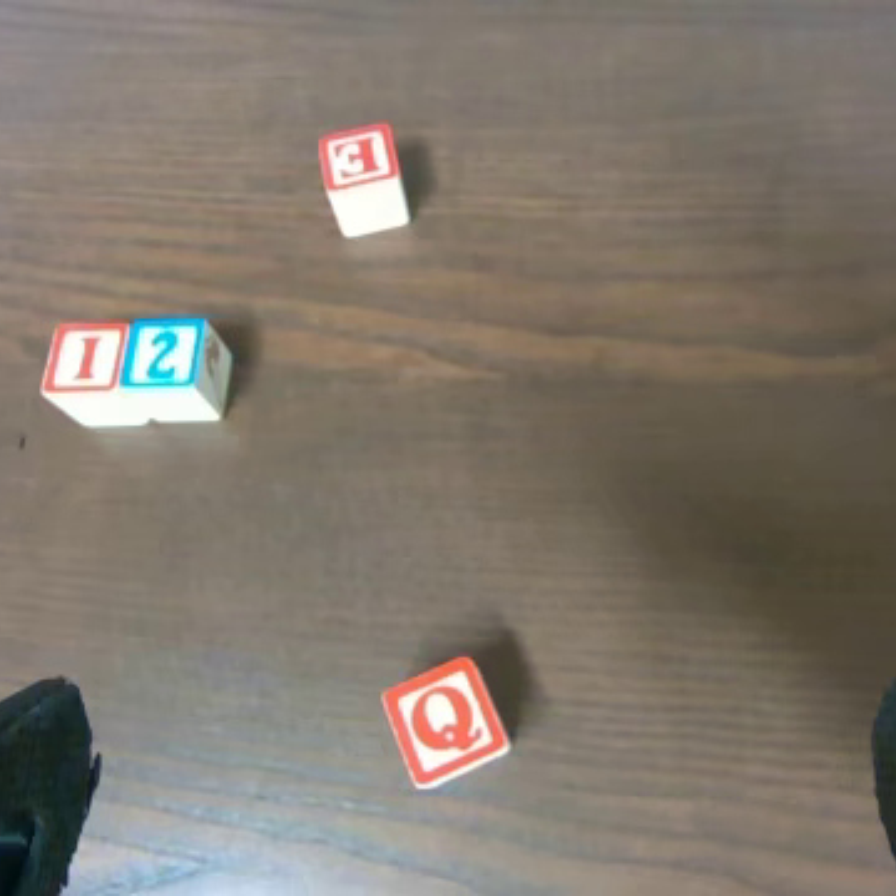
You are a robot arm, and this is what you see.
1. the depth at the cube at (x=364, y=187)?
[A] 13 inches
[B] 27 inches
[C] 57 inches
A
